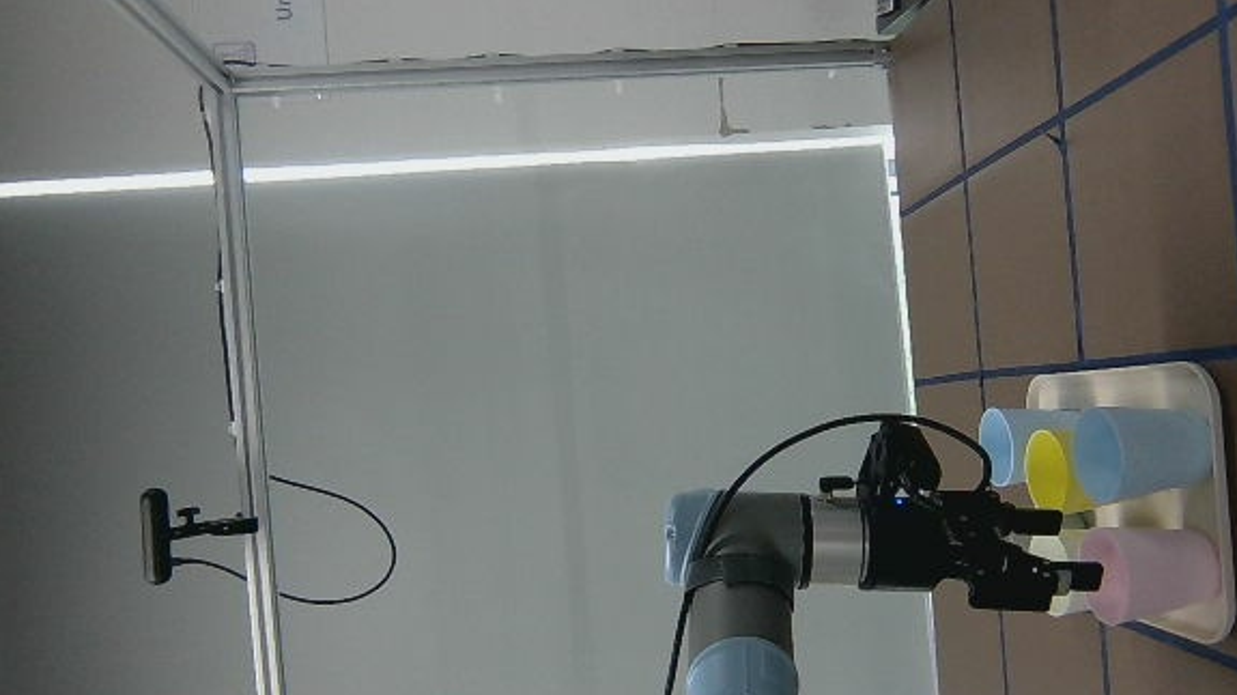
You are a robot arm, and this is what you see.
1. Imagine arms parked at each side of the frame. Which arm, left or right, would need to stretch more to reach the blue cup at (x=1132, y=452)?
Left.
2. Should the operator aim the camera further right or left to frame the yellow cup at (x=1050, y=474) in the middle?
Right.
